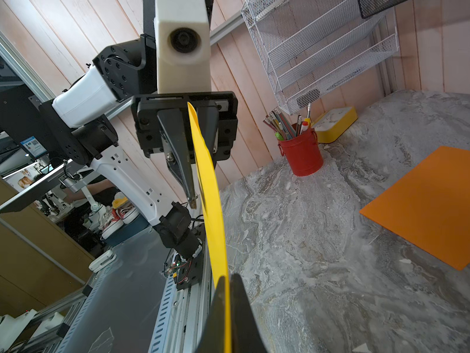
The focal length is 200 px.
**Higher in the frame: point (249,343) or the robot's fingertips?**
the robot's fingertips

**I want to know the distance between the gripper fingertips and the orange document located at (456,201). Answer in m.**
around 0.415 m

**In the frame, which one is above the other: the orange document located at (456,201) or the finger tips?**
the orange document located at (456,201)

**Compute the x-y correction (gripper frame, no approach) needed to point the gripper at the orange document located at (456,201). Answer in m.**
right 0.353 m / down 0.087 m

